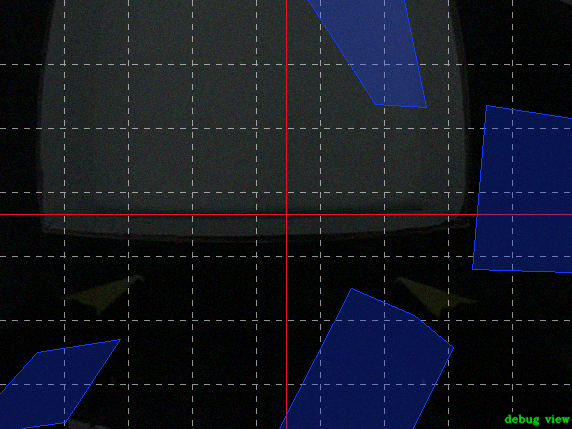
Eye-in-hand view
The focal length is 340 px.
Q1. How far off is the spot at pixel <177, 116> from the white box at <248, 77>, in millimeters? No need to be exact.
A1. 86 millimeters

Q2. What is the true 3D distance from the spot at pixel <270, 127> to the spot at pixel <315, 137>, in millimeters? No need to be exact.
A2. 48 millimeters

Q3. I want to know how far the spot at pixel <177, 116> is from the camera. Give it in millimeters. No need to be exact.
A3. 336 millimeters

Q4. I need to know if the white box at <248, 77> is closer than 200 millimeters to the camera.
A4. no

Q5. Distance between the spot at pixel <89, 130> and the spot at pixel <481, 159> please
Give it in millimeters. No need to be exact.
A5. 462 millimeters

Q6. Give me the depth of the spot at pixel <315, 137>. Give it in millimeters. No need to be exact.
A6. 347 millimeters

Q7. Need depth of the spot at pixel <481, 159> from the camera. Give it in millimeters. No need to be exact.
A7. 361 millimeters

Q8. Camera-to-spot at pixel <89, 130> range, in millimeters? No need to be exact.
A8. 325 millimeters

